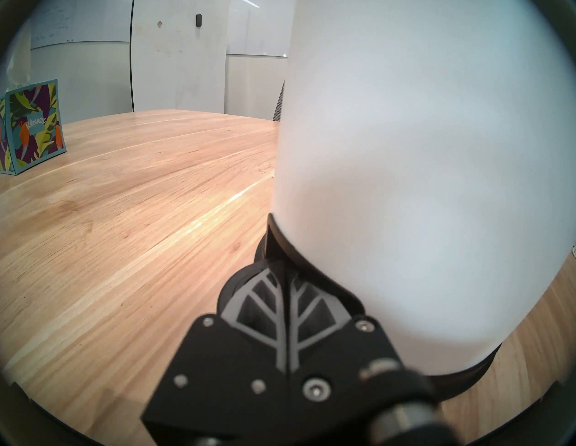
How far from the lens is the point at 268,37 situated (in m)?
2.218

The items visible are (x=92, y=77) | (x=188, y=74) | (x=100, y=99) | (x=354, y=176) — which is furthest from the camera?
(x=188, y=74)

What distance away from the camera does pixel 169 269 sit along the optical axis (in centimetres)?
13.8

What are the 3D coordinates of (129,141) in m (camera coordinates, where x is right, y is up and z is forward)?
(-0.308, 0.157, 0.387)

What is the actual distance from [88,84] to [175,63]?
2.615 ft

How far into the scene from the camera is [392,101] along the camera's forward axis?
5.5 cm

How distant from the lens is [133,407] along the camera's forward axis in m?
0.070

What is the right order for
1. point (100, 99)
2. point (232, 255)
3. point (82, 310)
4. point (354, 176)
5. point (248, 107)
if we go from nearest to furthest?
1. point (354, 176)
2. point (82, 310)
3. point (232, 255)
4. point (100, 99)
5. point (248, 107)

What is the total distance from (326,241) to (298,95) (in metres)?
0.054

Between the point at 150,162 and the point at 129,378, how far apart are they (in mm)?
300

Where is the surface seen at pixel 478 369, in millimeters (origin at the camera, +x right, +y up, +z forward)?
(91, -71, 84)

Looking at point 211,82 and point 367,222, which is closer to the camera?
point 367,222

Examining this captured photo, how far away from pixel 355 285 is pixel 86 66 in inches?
93.04

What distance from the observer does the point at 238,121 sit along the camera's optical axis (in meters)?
0.716

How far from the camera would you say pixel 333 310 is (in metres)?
0.077

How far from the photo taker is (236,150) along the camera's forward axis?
0.398m

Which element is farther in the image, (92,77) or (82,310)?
(92,77)

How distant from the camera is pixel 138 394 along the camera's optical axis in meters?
0.076

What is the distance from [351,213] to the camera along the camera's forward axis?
0.071 metres

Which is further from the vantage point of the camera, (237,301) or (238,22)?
(238,22)

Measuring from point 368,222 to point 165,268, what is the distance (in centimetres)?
13.0

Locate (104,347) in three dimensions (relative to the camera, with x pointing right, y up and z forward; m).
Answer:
(-0.088, -0.060, 0.088)

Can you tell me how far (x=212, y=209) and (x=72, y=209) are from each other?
0.137 metres
